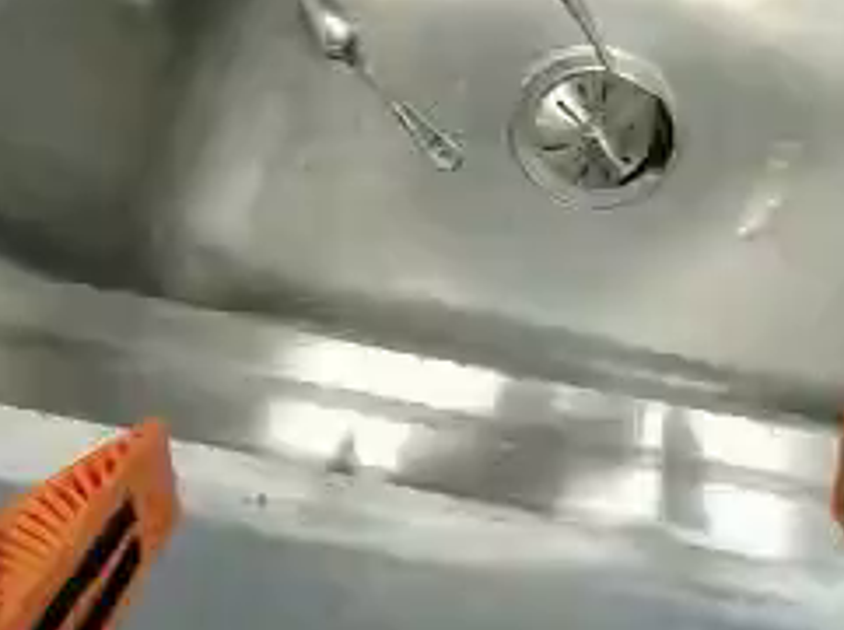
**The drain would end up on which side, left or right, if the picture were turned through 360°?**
right

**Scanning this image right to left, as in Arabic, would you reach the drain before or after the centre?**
before

